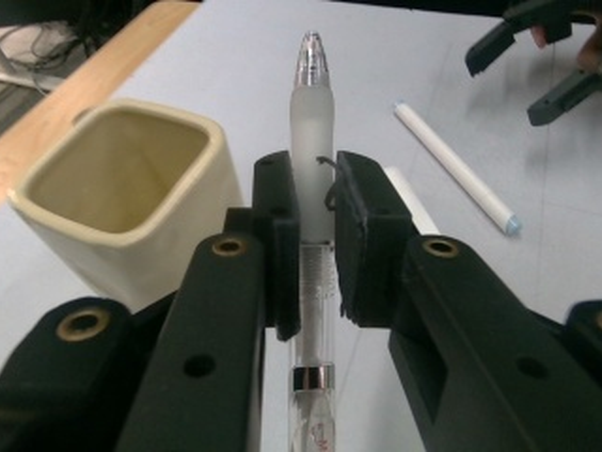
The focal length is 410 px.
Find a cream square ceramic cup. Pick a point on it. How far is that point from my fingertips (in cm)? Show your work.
Where the fingertips would meet: at (302, 208), depth ~ 10.8 cm
Cream square ceramic cup: at (121, 198), depth ~ 24.1 cm
Forward = object depth - fingertip depth = 24.1 - 10.8 = 13.3 cm
Right of the fingertips ~ -10.1 cm
Down from the fingertips ~ -1.2 cm
Straight-line distance = sqrt(forward**2 + right**2 + down**2) = sqrt(13.3**2 + (-10.1)**2 + (-1.2)**2) = 16.7 cm
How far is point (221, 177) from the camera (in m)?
0.195
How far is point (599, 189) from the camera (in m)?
0.285
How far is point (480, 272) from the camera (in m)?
0.072
